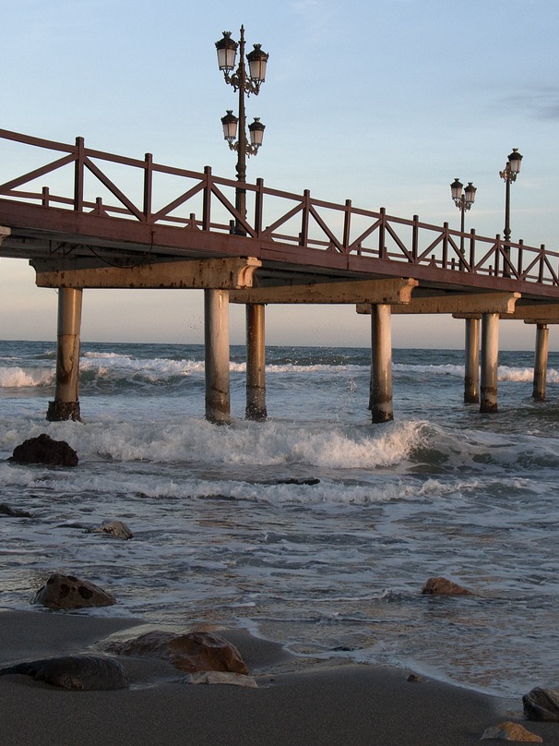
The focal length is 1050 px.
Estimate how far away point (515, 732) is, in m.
4.531
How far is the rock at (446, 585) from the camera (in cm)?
793.8
